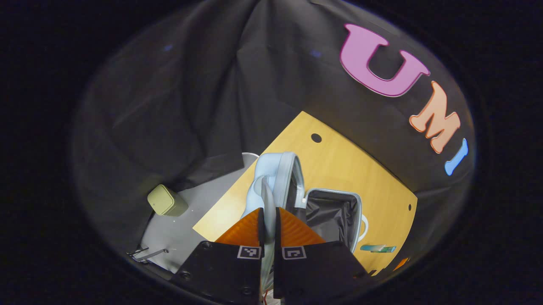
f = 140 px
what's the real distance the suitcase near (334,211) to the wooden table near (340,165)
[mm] ~229 mm
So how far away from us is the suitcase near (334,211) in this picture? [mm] ~396 mm
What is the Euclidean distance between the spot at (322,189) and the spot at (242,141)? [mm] ~804 mm
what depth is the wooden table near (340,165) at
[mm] ~528 mm
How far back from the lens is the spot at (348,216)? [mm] ~385 mm
